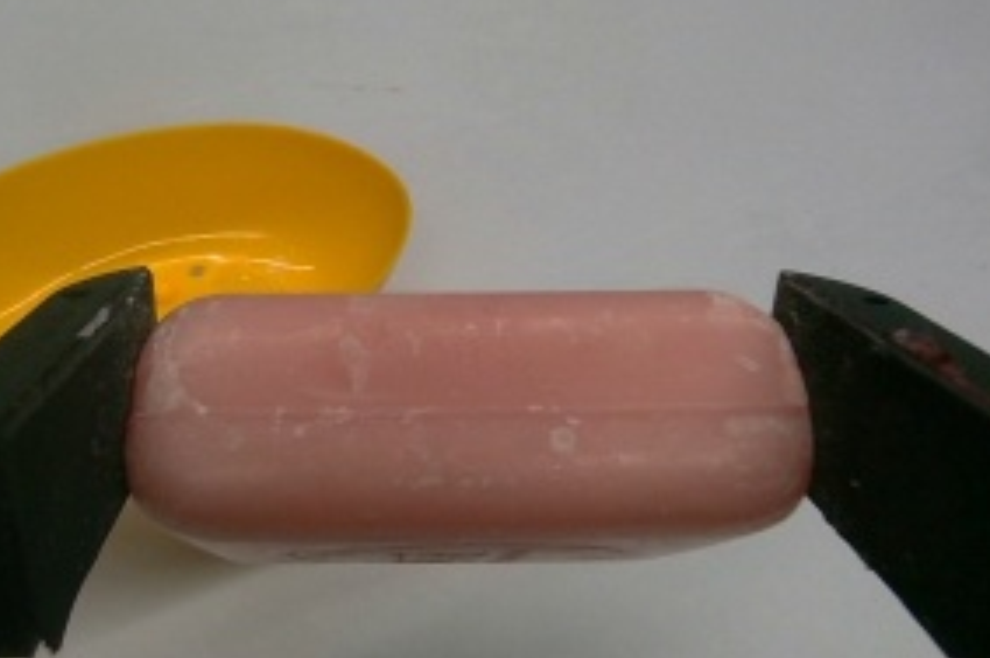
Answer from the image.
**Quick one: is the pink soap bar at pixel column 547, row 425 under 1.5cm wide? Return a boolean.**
False

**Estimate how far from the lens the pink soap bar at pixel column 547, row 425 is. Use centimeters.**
7.8

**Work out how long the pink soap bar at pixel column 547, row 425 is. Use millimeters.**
71

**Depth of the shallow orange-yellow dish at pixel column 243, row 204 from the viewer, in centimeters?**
21.0

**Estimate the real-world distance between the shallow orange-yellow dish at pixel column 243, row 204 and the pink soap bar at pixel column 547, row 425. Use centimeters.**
14.7

